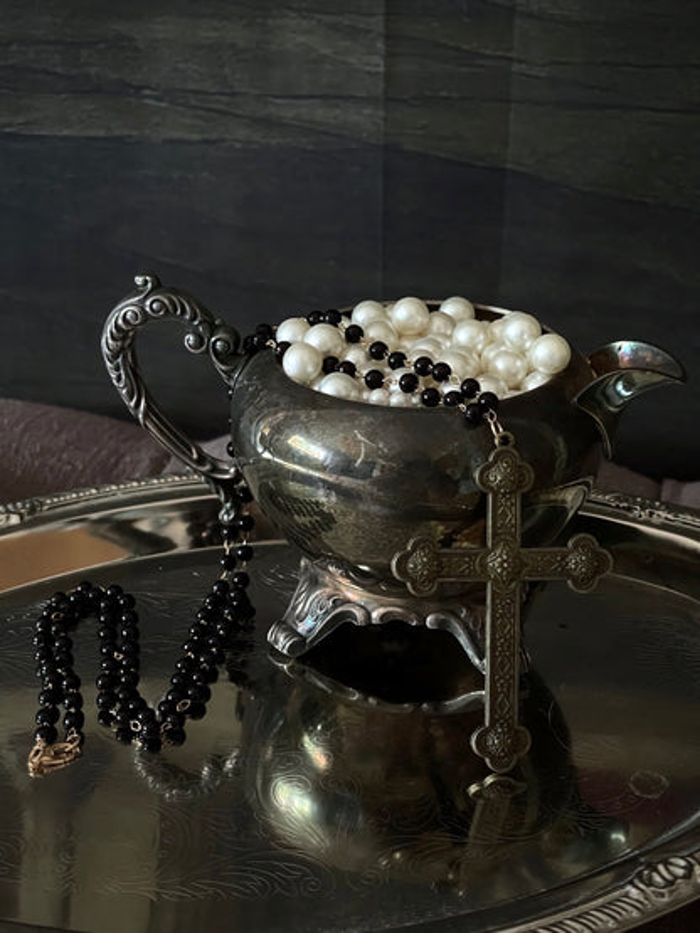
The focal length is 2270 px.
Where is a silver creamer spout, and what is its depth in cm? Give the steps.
Location: (625, 380)
Opposite edges: (589, 414), (660, 348)
Size in pixels = sqrt((660 - 589)**2 + (414 - 348)**2) = 97 px
True size ~ 2.7 cm
Depth = focal length * true size / size in pixels = 2270 * 2.7 / 97 = 63.2 cm
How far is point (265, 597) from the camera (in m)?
0.733
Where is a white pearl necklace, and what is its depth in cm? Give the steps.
Location: (421, 337)
Opposite edges: (286, 350), (569, 350)
Size in pixels = 569 - 286 = 283 px
True size ~ 8.2 cm
Depth = focal length * true size / size in pixels = 2270 * 8.2 / 283 = 65.8 cm
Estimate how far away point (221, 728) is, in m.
0.649
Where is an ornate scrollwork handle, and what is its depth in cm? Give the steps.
Location: (194, 342)
Opposite edges: (142, 276), (219, 493)
Size in pixels = sqrt((219 - 142)**2 + (493 - 276)**2) = 230 px
True size ~ 6.9 cm
Depth = focal length * true size / size in pixels = 2270 * 6.9 / 230 = 68.1 cm
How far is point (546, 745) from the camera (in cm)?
63.6
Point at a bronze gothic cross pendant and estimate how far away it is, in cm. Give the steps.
Location: (500, 589)
Opposite edges: (497, 770), (503, 431)
Size in pixels = sqrt((503 - 497)**2 + (770 - 431)**2) = 339 px
True size ~ 9.3 cm
Depth = focal length * true size / size in pixels = 2270 * 9.3 / 339 = 62.3 cm
